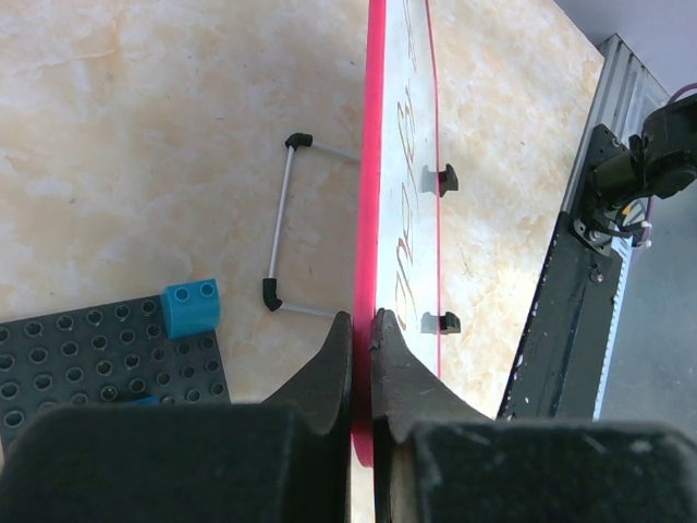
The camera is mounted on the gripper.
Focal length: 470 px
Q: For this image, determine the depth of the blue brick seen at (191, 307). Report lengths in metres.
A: 0.304 m.
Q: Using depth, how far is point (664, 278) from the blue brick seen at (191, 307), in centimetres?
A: 64.2 cm.
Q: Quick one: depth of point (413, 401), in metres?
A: 0.083 m.
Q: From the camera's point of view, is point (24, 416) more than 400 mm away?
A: No.
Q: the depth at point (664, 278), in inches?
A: 25.3 in.
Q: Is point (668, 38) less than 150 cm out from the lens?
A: Yes.
